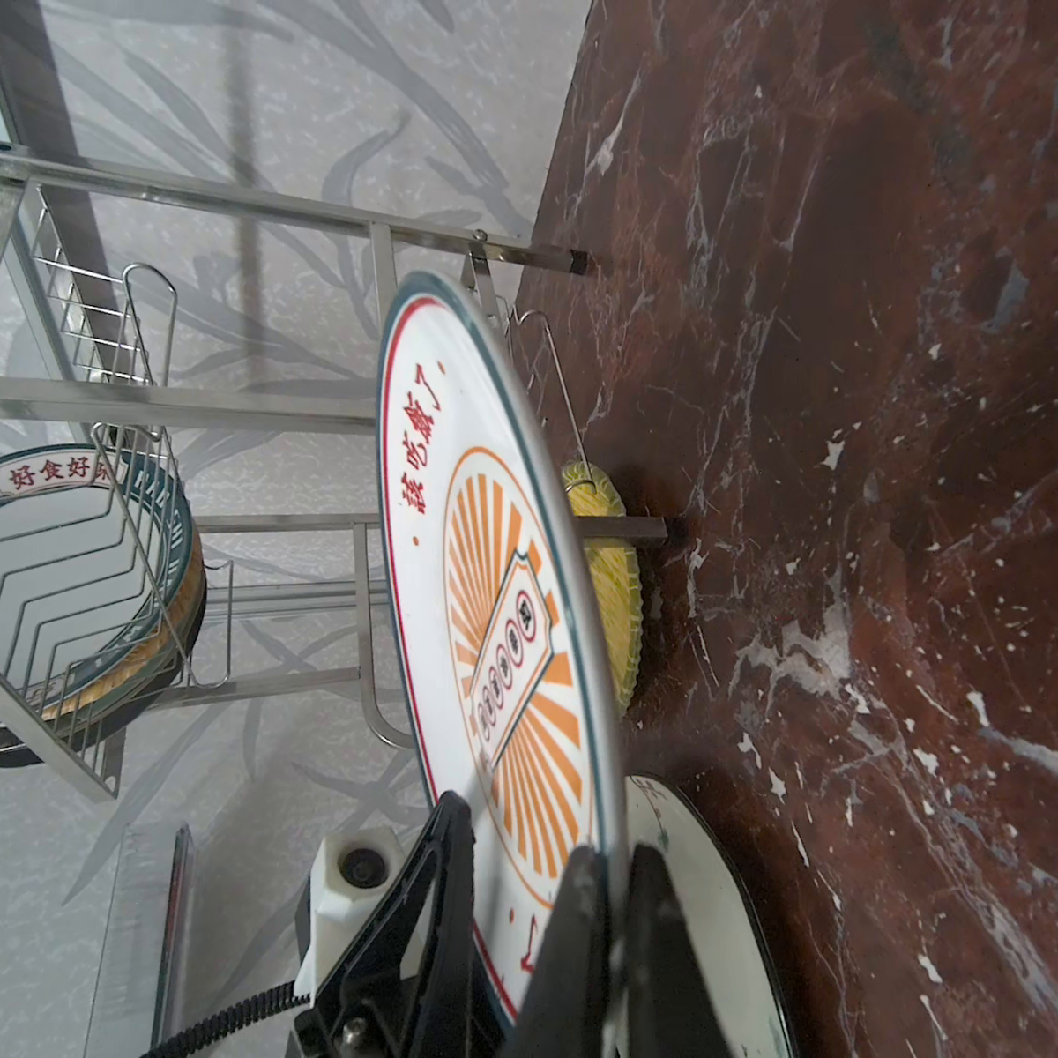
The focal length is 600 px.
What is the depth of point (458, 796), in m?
0.185
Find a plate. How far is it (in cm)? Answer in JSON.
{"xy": [497, 619], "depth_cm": 15.2}
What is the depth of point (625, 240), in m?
0.393
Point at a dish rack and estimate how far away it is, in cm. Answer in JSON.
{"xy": [138, 482], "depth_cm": 42.8}
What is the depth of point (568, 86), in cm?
50.2
